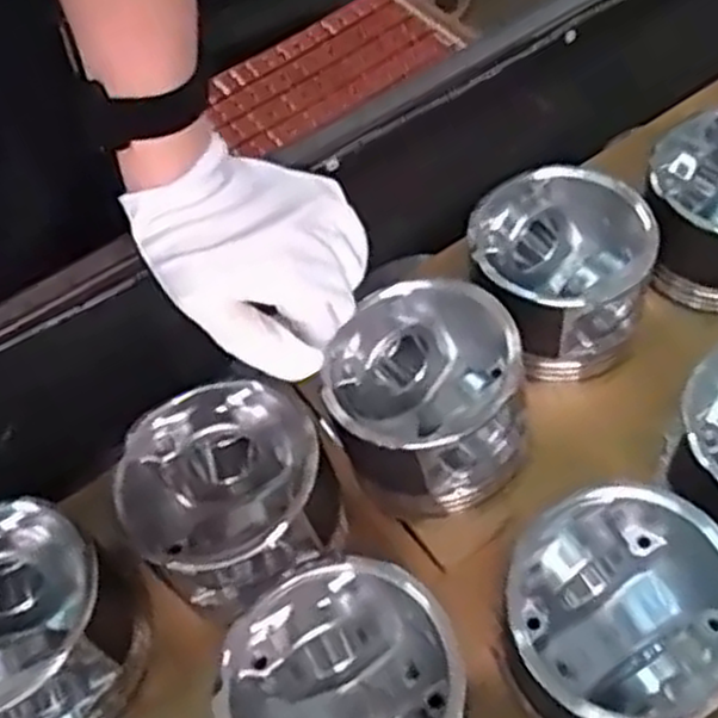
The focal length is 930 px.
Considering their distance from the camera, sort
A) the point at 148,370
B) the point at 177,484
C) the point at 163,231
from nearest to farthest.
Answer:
the point at 163,231
the point at 177,484
the point at 148,370

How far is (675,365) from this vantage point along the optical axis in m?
0.609

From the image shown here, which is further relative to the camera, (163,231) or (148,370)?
(148,370)

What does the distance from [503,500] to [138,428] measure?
0.227 m

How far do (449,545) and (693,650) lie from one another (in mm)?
167

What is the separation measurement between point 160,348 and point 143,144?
0.223 m

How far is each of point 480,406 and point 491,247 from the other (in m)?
0.119

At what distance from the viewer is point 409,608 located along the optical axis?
1.558 ft

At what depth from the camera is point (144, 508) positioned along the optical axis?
0.532 meters

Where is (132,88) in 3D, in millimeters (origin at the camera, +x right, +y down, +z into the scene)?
(-103, -124, 425)

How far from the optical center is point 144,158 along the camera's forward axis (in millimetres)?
456

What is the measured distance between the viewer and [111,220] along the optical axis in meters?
0.632

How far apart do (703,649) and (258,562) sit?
0.225 meters

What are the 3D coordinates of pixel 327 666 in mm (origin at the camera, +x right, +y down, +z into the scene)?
(-15, 149, 469)

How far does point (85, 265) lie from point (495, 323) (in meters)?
0.227

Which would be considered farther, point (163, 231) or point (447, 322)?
point (447, 322)

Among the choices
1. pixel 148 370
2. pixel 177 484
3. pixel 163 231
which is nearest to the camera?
pixel 163 231

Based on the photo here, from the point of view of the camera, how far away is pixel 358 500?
22.65 inches

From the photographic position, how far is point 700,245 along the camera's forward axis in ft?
1.853

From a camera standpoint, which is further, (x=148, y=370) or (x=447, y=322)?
(x=148, y=370)

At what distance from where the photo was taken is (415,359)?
0.557 m

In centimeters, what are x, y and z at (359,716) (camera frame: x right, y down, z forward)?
(0.1, 17.9, 48.5)

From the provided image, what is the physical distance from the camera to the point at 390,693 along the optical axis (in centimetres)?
48.9
